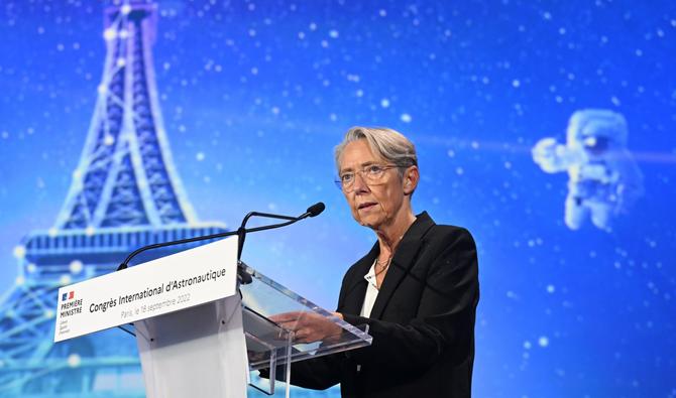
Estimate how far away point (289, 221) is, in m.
6.171
